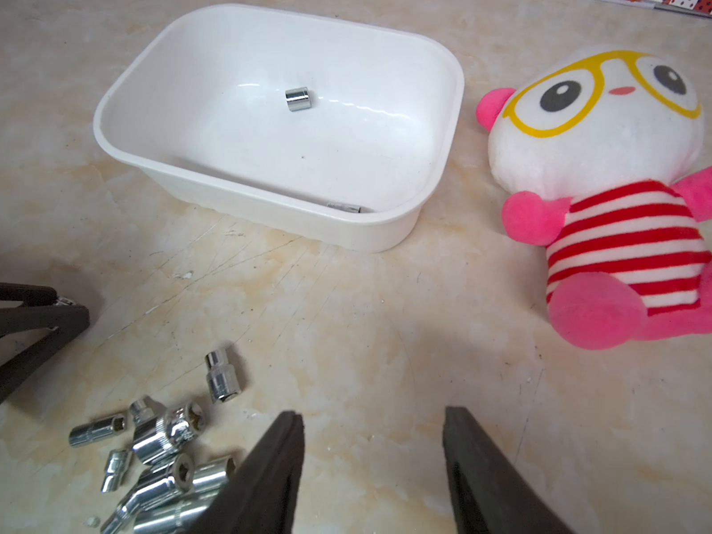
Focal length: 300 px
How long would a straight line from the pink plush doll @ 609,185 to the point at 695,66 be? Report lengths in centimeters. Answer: 29.3 cm
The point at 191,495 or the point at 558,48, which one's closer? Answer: The point at 191,495
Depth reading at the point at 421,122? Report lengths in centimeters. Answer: 26.5 cm
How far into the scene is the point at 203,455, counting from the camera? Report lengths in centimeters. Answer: 18.9 cm
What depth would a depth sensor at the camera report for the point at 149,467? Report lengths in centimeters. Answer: 17.8 cm
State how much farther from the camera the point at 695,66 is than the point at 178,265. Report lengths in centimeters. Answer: 5.3 cm
